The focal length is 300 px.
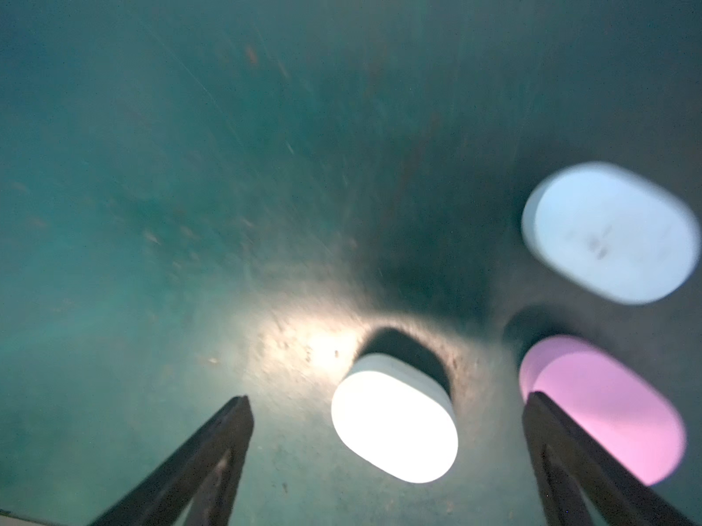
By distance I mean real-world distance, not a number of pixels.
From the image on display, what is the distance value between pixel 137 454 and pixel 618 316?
0.28 metres

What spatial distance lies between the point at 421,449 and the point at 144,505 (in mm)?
105

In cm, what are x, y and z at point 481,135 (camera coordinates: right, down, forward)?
(6.3, -5.7, 13.3)

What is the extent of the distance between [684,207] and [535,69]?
0.285ft

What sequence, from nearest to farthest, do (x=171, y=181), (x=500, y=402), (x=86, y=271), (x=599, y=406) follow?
1. (x=599, y=406)
2. (x=500, y=402)
3. (x=171, y=181)
4. (x=86, y=271)

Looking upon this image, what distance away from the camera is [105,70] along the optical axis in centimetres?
18.0

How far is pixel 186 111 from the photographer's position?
0.559 feet

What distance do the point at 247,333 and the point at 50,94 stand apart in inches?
7.20

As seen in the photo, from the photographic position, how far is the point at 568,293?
5.20 inches

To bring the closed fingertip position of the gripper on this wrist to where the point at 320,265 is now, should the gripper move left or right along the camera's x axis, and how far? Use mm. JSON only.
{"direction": "left", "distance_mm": 30}

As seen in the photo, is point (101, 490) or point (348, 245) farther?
point (101, 490)

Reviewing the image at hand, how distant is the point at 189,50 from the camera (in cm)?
16.6

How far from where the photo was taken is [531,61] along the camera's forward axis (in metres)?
0.12

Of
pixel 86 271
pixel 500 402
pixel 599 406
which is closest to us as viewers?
pixel 599 406

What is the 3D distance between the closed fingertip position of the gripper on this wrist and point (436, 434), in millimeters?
50

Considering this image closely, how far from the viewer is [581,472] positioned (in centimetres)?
6.9

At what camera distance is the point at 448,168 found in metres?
0.14

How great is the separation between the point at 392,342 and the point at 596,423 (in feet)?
0.29

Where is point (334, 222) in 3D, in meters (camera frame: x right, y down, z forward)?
(-0.008, -0.021, 0.156)

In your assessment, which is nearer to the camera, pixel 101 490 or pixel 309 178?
pixel 309 178

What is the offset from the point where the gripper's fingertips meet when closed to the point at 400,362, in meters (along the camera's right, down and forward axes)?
(0.012, 0.002, 0.057)

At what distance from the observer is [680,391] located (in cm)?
12.5

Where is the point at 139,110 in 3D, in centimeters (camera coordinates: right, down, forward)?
(-12.2, -8.3, 17.8)

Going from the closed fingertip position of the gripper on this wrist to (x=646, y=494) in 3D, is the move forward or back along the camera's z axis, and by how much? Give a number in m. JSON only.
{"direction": "back", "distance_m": 0.038}

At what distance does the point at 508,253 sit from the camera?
0.14 m

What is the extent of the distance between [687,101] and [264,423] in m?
0.26

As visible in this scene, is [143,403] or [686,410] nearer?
[686,410]
